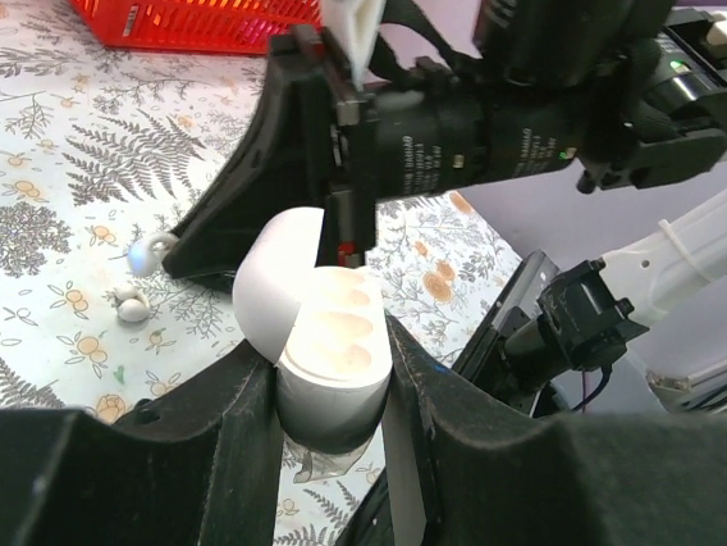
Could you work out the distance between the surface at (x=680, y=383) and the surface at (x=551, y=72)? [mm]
714 mm

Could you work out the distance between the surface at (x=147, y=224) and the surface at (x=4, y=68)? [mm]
181 mm

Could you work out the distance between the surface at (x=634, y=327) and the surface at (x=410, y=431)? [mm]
445 mm

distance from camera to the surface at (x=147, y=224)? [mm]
386 mm

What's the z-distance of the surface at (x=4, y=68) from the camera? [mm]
392 mm

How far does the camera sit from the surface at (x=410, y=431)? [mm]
83 mm

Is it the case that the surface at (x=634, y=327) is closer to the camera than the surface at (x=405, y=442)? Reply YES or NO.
NO

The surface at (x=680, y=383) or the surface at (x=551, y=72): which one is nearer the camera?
the surface at (x=551, y=72)

